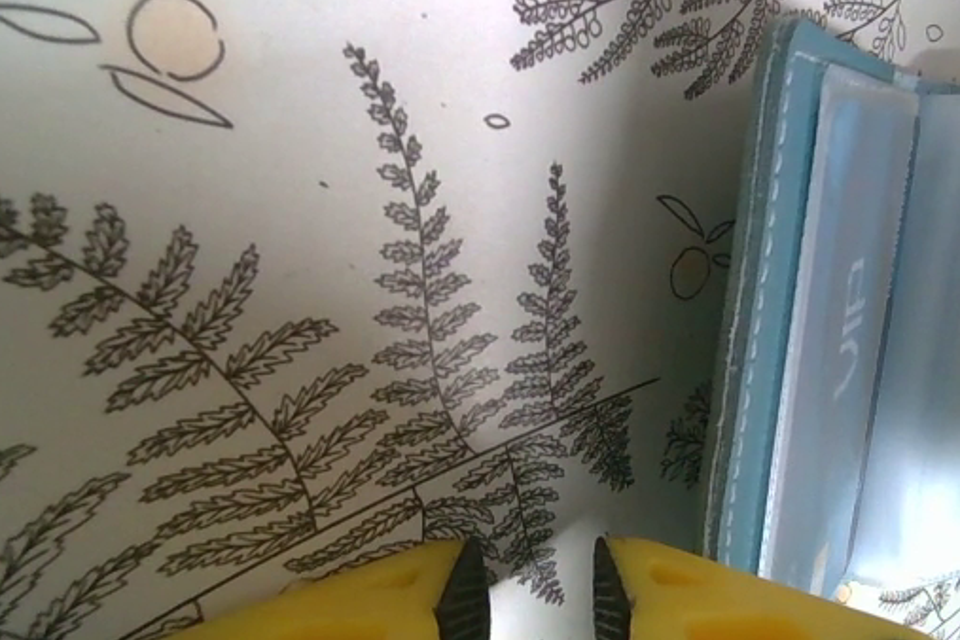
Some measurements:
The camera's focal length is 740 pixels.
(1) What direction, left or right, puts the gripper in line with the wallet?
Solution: right
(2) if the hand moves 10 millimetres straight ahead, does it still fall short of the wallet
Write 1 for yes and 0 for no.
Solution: 1
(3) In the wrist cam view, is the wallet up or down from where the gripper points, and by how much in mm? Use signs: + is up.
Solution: 21
